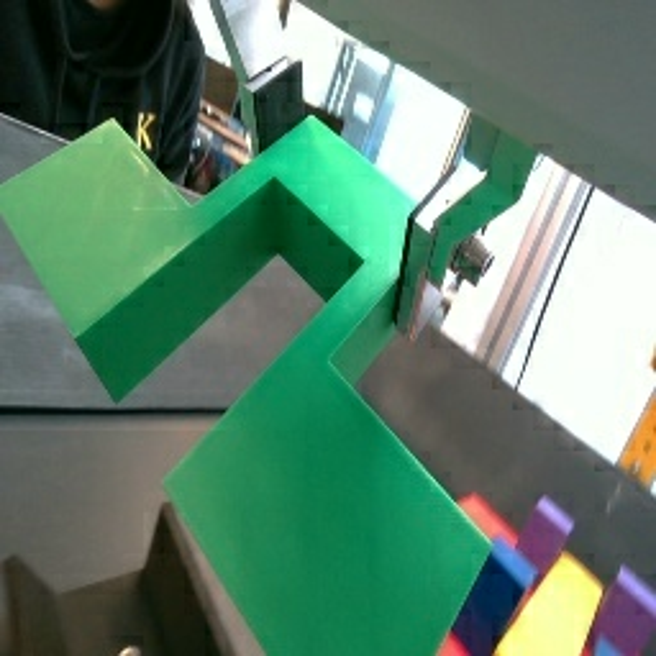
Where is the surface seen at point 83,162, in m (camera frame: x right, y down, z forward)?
(-0.077, -0.040, 0.128)

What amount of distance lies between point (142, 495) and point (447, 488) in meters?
0.407

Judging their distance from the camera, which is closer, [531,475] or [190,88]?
[531,475]

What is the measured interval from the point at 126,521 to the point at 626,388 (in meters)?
0.660

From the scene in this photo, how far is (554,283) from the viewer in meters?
0.612

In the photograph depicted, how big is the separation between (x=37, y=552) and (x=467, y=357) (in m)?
0.523

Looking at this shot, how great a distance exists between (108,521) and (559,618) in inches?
13.47

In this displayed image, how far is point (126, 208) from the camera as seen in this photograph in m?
0.120

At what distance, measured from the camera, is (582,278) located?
0.630m

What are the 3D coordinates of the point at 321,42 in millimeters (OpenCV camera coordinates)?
(8, -1987, 3689)

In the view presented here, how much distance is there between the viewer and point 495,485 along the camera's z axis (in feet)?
1.730

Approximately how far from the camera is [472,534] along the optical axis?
0.278ft

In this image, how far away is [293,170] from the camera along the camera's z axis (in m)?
0.132

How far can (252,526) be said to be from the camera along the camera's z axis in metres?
0.084

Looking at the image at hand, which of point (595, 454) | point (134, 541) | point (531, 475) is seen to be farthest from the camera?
point (531, 475)

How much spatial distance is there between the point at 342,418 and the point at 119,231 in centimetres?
7.7

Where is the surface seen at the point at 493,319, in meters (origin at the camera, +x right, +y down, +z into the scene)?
(0.267, -0.010, 0.617)

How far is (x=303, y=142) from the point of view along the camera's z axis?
0.138 m

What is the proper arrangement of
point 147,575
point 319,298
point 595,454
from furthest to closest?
point 319,298
point 595,454
point 147,575

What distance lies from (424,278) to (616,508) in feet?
1.615

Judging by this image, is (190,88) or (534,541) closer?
(534,541)

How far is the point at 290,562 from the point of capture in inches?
3.18

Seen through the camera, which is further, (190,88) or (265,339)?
(190,88)
